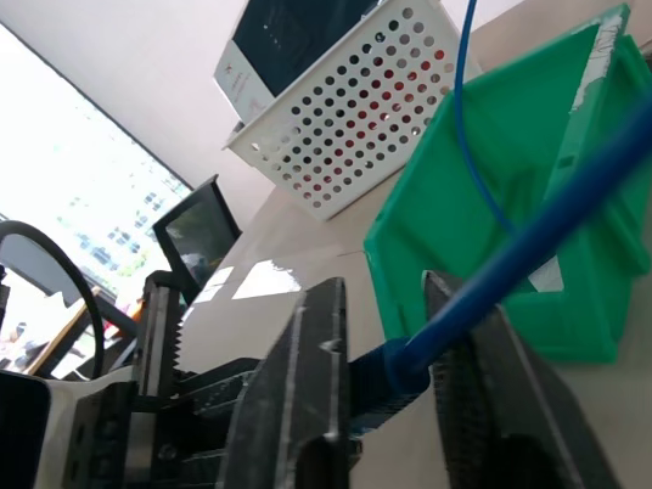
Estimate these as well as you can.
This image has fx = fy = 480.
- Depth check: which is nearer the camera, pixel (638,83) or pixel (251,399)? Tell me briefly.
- Pretty sure it's pixel (251,399).
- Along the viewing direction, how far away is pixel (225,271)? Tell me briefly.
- The depth is 69.7 centimetres.
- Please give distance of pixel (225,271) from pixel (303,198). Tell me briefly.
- I get 23.0 centimetres.
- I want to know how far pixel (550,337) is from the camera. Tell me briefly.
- Somewhere near 19.5 centimetres.
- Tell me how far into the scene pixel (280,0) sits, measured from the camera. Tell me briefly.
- I'd say 46.0 centimetres.
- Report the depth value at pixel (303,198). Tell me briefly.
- 52.3 centimetres from the camera.
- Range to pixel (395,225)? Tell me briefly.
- Around 25.5 centimetres.
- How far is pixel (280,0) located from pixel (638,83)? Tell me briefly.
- Somewhere around 35.0 centimetres.
